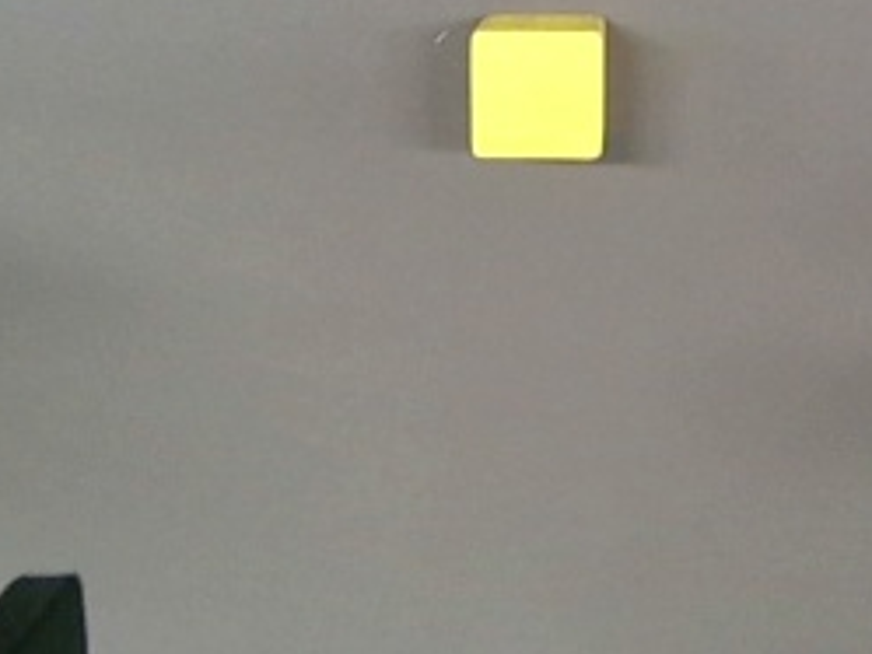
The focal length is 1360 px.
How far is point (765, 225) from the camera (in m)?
0.57
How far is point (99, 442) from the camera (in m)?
0.61
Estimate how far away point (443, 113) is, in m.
0.57
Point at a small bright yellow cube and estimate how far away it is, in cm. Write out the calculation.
Position in the image: (534, 68)
Opposite edges: (539, 15), (539, 159)
Span in the image = 159 - 15 = 144 px
True span ≈ 5.5 cm
Distance = focal length * true span / span in the image = 1360 * 5.5 / 144 = 51.9 cm
